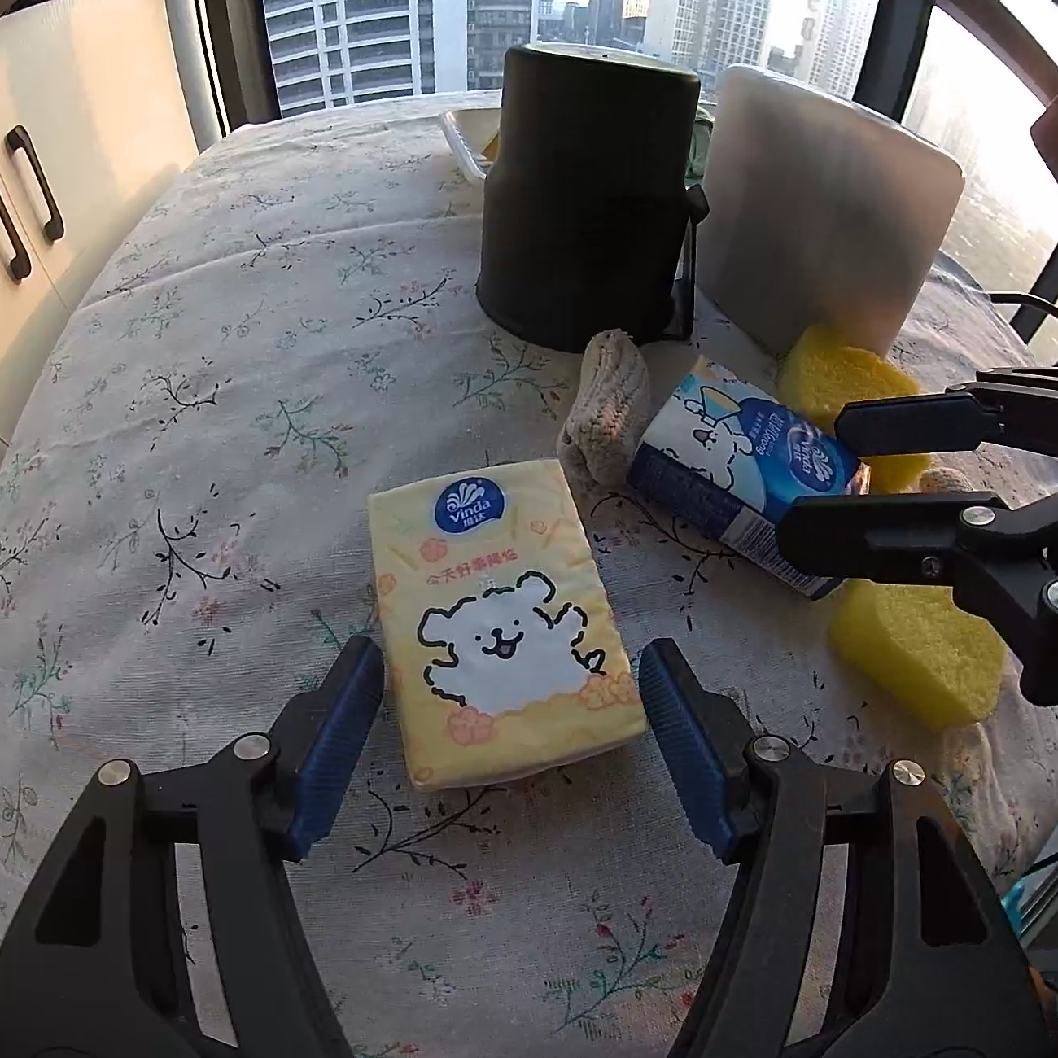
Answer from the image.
width (the yellow tissue pack located at (505, 655)): 5cm
point-to-point distance the yellow tissue pack located at (505, 655)–the white container located at (827, 222): 19cm
farther item, the white container located at (827, 222) vs the floral cloth: the floral cloth
